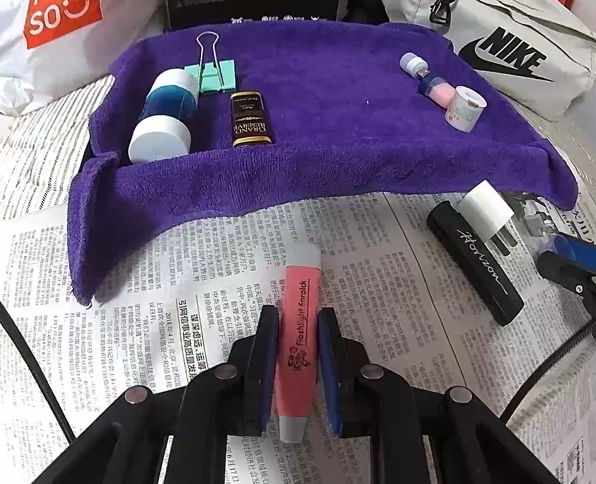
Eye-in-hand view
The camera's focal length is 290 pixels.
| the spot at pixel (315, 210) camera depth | 16 cm |
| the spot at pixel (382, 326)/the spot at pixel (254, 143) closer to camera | the spot at pixel (382, 326) |
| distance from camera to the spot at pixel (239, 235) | 15 cm |
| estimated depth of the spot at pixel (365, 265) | 14 cm |
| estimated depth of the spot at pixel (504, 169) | 16 cm |
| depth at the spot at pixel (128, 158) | 14 cm |
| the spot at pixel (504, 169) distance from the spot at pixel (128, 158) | 25 cm |
